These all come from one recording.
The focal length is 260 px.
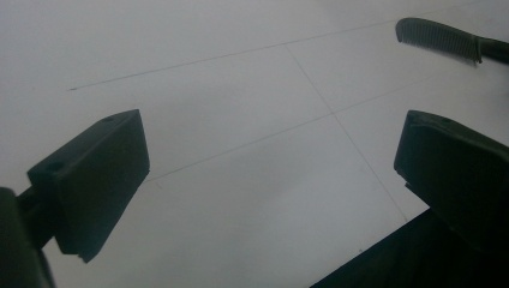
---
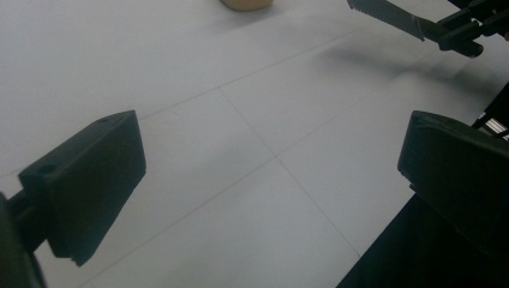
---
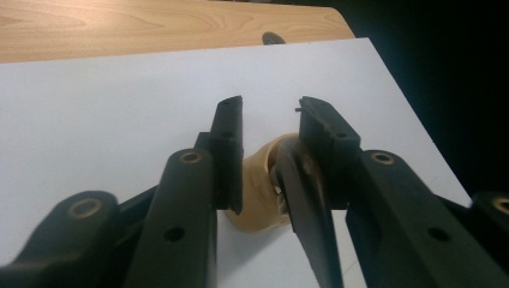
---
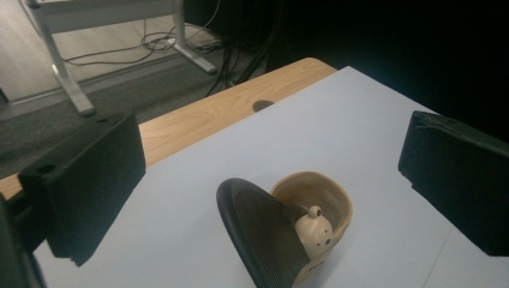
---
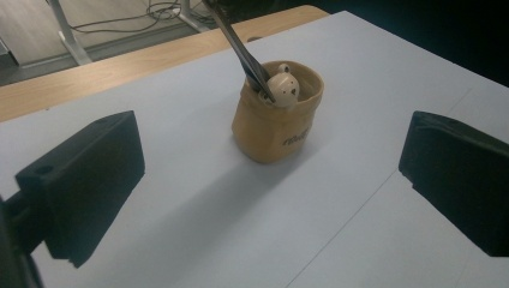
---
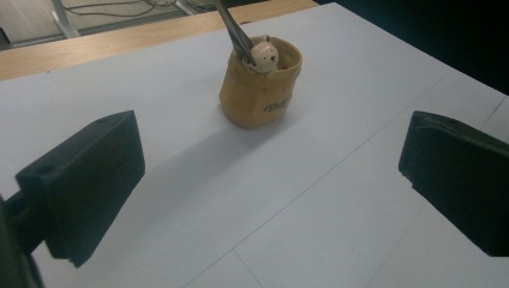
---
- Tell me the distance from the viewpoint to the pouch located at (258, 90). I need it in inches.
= 10.3
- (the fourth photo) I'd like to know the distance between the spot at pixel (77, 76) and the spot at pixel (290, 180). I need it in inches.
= 64.9
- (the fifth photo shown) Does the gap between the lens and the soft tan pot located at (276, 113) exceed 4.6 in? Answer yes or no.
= yes
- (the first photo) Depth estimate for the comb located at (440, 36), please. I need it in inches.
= 13.2
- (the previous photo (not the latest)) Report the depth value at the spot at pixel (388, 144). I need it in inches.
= 12.5
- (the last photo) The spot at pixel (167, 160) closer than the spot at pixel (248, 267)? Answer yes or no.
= no
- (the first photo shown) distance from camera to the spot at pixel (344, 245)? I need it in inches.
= 7.2
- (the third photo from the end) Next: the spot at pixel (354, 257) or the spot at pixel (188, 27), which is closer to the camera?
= spot at pixel (354, 257)
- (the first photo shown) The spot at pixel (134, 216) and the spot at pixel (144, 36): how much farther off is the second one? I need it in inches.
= 2.9
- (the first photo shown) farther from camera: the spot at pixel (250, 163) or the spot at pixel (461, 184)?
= spot at pixel (250, 163)
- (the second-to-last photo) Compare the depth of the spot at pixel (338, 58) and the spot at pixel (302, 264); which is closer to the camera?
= spot at pixel (302, 264)
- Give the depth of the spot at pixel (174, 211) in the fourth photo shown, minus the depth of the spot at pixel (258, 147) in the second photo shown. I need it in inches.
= 1.8
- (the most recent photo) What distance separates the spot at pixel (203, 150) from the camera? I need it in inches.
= 10.8
